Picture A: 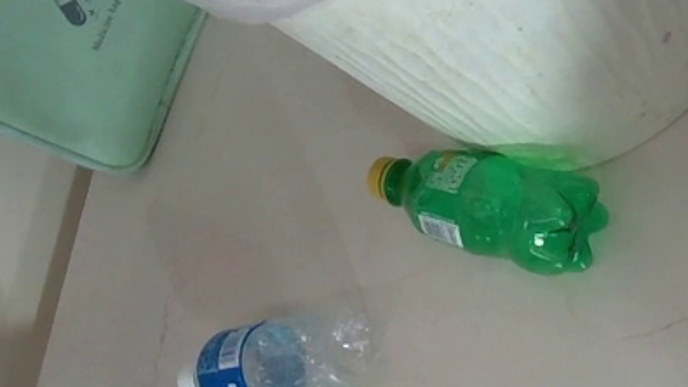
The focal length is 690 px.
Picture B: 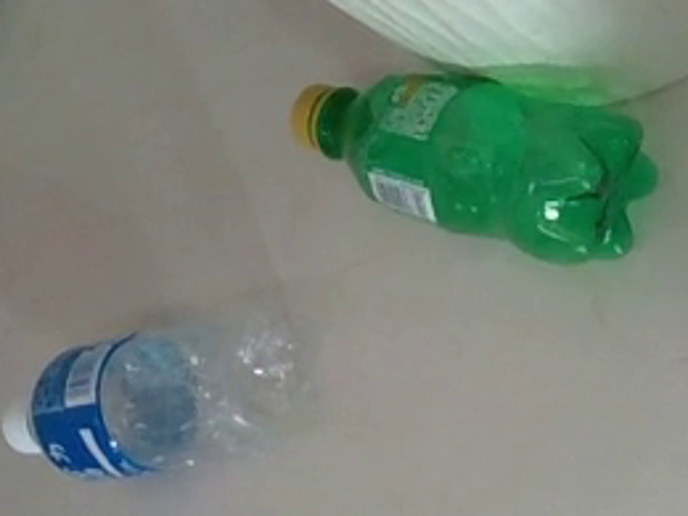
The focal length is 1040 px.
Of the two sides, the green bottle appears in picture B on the right.
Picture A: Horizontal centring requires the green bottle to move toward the left.
